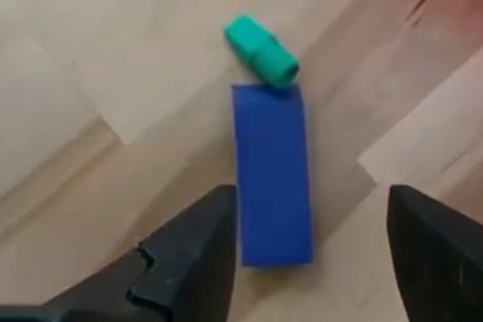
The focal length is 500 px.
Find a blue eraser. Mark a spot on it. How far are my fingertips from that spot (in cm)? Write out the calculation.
Where the fingertips would meet: pixel (322, 210), depth ≈ 11.0 cm
Blue eraser: pixel (267, 109), depth ≈ 14.2 cm
Forward = object depth - fingertip depth = 14.2 - 11.0 = 3.2 cm
Right of the fingertips ≈ -1.3 cm
Down from the fingertips ≈ -2.3 cm
Straight-line distance = sqrt(forward^2 + right^2 + down^2) = sqrt(3.2^2 + (-1.3)^2 + (-2.3)^2) = 4.1 cm
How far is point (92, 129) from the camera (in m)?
0.142
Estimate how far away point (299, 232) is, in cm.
13.8
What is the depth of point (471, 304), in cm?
7.1
